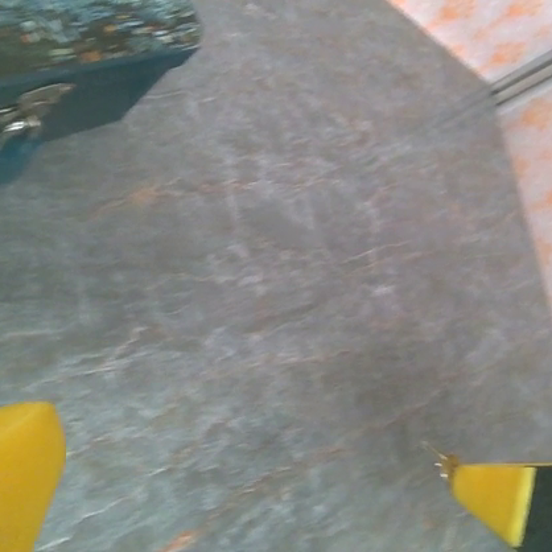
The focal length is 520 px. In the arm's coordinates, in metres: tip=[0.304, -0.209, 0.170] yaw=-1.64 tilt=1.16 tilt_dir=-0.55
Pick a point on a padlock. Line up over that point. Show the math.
Padlock: at (3, 157)
Going straight down, the gripper lands at: (15, 474)
Error right in the image ≈ -0.041 m
Error up in the image ≈ 0.113 m
Image right, in the arm's axes = (cos(yaw), sin(yaw)) = (cos(-1.64), sin(-1.64)) = (-0.069, -0.998)
Image up, in the arm's axes = (-sin(yaw), cos(yaw)) = (0.998, -0.069)
Move = error right × image right + error up × image up = -0.041 × (-0.069, -0.998) + 0.113 × (0.998, -0.069) = (0.116, 0.033) m
Target = tip + move = (0.304, -0.209) + (0.116, 0.033) = (0.420, -0.176) m
Length of the move = √(0.116² + 0.033²) = 0.121 m
Already lined up (within 0.02 m)? 0.121 ≥ 0.02, so no
